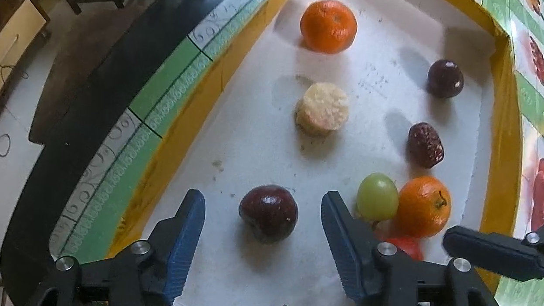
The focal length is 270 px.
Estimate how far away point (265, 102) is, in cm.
16.2
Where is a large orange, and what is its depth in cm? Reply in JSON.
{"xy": [327, 26], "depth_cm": 14.8}
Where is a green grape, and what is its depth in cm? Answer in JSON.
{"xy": [377, 196], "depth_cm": 13.0}
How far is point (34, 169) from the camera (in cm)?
14.7
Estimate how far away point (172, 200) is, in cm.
14.1
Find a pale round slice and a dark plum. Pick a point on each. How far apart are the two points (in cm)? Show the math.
Pale round slice: at (321, 109), depth ≈ 14.9 cm
Dark plum: at (267, 212), depth ≈ 12.2 cm
Difference in the image plane ≈ 6.0 cm
Depth difference = 14.9 − 12.2 = 2.7 cm
Straight-line distance = √(difference in the image plane² + depth difference²) = √(6.0² + 2.7²) = 6.6 cm
